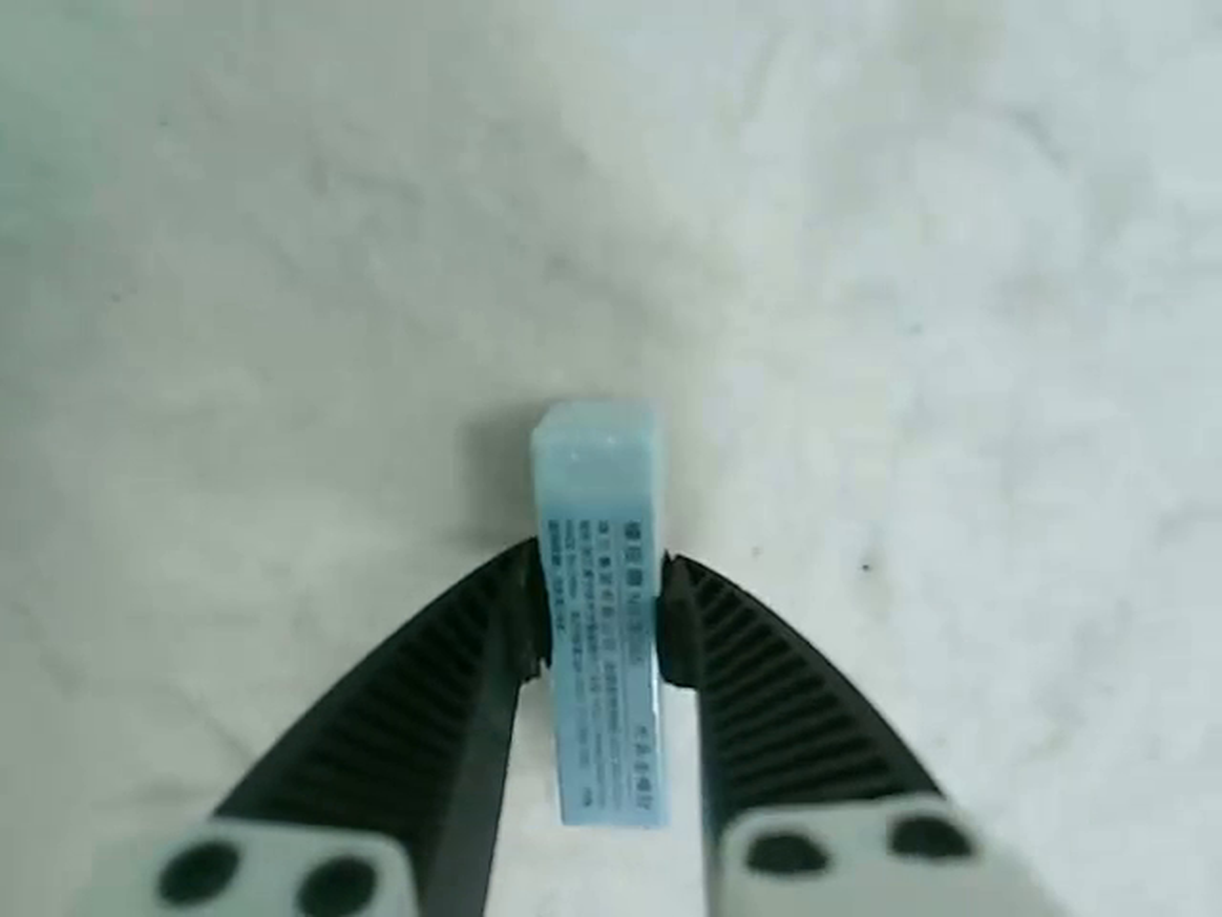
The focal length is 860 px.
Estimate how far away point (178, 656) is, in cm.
13.6
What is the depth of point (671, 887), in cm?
14.9
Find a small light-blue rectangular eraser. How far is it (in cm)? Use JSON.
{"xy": [594, 495], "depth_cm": 11.5}
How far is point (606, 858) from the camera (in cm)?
14.7
